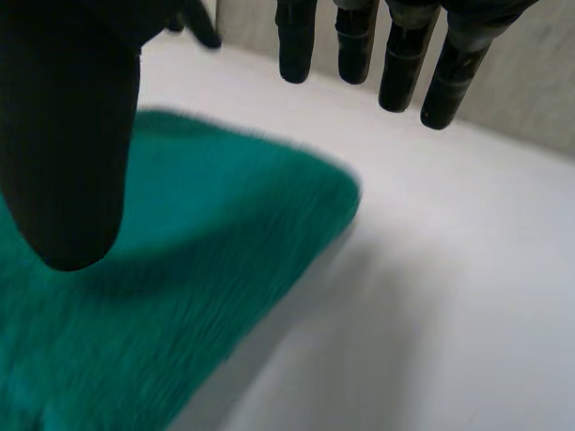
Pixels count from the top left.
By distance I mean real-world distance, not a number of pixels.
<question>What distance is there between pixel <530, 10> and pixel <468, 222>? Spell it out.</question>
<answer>Thirty-seven centimetres.</answer>
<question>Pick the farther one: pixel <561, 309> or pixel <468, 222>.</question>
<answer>Pixel <468, 222>.</answer>
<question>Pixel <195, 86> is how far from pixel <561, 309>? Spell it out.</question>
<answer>Forty-eight centimetres.</answer>
